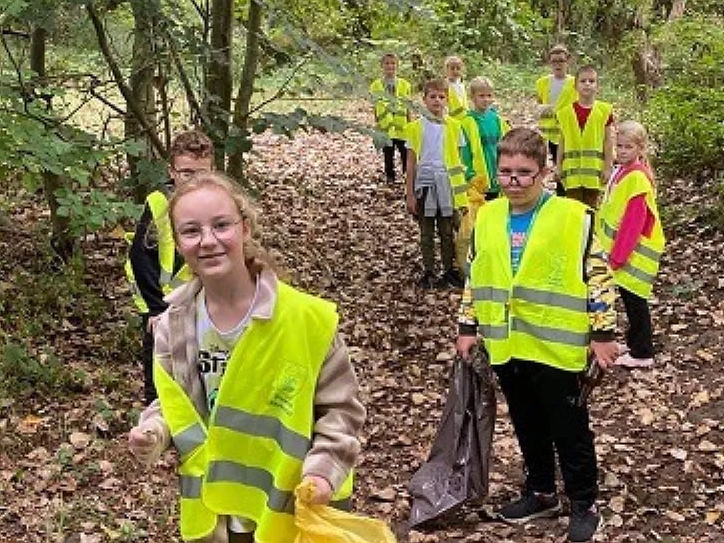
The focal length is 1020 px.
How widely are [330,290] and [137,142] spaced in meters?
3.23

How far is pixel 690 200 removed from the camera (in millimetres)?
11510

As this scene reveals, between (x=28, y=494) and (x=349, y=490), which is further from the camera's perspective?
(x=28, y=494)

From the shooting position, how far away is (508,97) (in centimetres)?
2178

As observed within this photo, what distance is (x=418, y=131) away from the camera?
9.21 m

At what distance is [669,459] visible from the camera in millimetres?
5852

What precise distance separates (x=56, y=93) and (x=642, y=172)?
3.92m

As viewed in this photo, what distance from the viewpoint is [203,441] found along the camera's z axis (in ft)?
9.92

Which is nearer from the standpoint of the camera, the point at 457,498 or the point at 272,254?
the point at 272,254

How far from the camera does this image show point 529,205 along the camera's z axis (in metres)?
4.63

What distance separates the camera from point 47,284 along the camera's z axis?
7.64 m

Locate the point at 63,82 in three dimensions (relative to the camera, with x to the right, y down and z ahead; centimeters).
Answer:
(-219, -139, 747)

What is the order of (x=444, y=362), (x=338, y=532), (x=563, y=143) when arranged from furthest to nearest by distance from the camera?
(x=563, y=143) → (x=444, y=362) → (x=338, y=532)

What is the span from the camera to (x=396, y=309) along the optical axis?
8.91 meters

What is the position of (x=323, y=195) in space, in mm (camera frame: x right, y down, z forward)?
(-490, -980, 13056)

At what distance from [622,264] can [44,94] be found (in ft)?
13.1

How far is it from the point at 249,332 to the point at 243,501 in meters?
0.54

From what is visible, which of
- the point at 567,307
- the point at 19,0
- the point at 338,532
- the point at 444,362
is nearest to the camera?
the point at 338,532

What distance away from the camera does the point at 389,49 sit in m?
15.8

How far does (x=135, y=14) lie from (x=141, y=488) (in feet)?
9.90

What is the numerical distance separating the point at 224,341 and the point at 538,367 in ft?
6.97

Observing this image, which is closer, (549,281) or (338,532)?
(338,532)

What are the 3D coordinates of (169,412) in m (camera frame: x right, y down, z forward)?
(-0.57, 0.42, 3.00)
